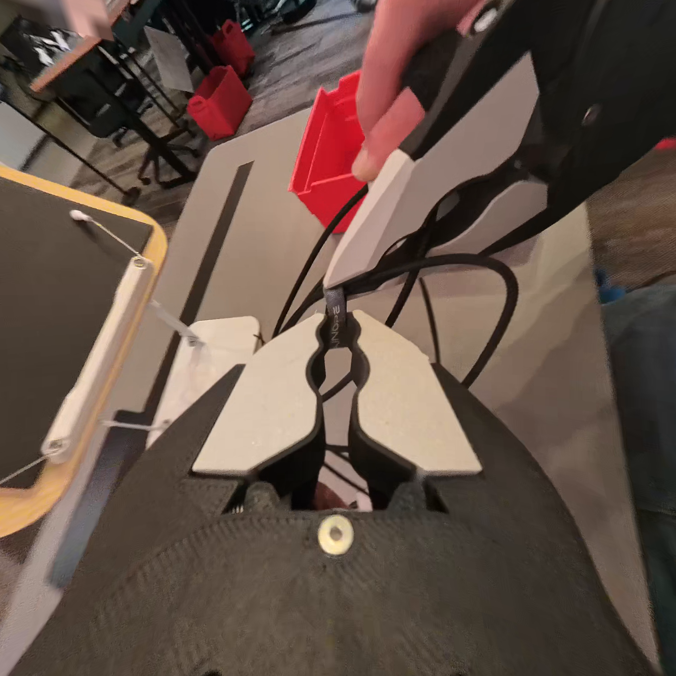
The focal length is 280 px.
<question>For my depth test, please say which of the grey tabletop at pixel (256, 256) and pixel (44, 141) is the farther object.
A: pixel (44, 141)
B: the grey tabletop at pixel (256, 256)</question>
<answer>A: pixel (44, 141)</answer>
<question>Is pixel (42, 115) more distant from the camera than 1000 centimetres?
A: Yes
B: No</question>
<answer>B: No</answer>
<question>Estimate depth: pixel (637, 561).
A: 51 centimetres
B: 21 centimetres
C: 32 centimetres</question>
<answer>B: 21 centimetres</answer>
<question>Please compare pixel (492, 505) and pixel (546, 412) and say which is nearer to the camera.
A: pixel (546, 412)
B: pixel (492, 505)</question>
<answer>B: pixel (492, 505)</answer>
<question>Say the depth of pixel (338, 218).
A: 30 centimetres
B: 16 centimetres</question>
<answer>B: 16 centimetres</answer>
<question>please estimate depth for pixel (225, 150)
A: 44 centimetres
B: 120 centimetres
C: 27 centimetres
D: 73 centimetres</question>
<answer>D: 73 centimetres</answer>
